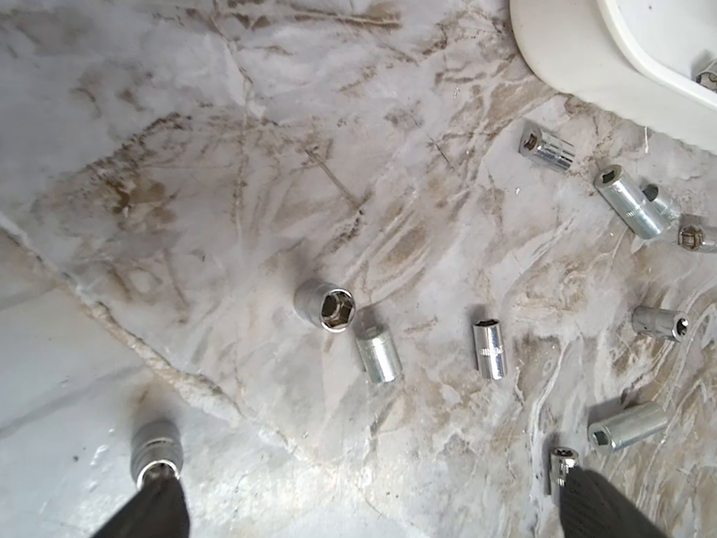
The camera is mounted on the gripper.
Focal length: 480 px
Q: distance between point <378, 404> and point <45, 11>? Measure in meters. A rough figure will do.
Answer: 0.19 m
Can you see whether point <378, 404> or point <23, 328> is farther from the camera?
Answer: Point <378, 404>
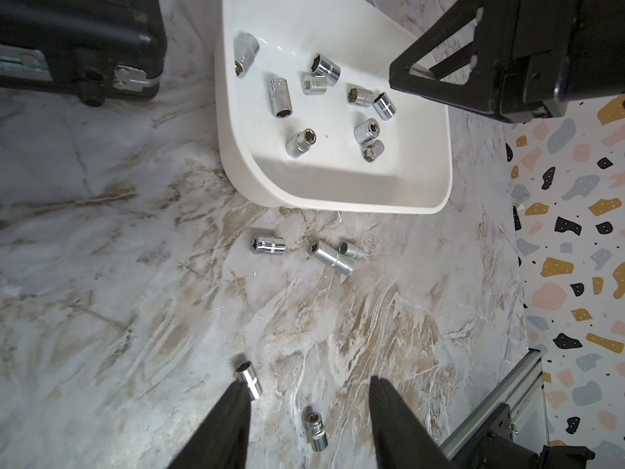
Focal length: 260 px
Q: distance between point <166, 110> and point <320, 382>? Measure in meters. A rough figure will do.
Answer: 0.25 m
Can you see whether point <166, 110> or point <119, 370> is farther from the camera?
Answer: Point <166, 110>
